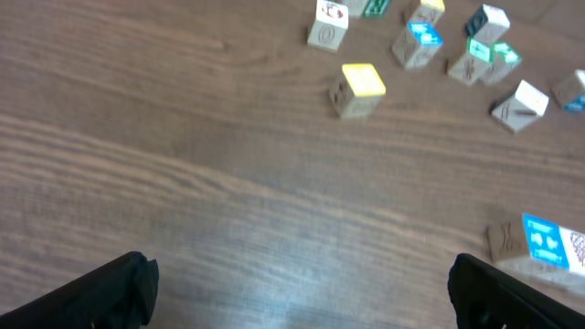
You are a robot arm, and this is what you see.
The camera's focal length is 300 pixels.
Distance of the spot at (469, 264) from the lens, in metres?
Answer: around 0.083 metres
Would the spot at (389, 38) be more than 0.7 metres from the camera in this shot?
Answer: no
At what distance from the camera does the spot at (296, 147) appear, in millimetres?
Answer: around 222 millimetres
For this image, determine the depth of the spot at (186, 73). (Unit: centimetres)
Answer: around 23.1 centimetres
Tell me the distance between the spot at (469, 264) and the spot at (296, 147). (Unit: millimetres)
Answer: around 153 millimetres
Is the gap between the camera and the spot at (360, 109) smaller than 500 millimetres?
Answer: yes
